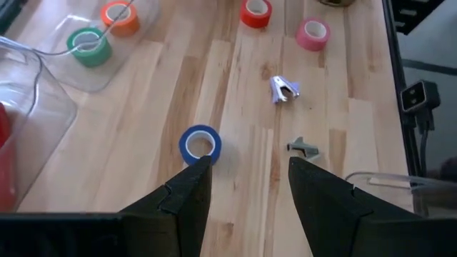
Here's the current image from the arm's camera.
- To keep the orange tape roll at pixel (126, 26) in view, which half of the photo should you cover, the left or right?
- Right.
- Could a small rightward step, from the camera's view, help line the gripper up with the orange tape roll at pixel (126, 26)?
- No.
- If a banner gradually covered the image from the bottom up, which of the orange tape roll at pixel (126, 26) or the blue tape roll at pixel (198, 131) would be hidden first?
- The blue tape roll.
